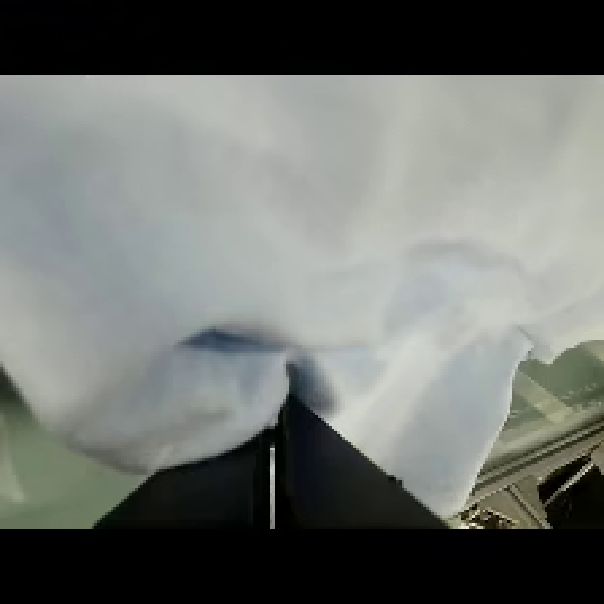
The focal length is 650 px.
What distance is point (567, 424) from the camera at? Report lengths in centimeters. 39.7 cm
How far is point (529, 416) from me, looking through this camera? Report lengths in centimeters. 34.0 cm
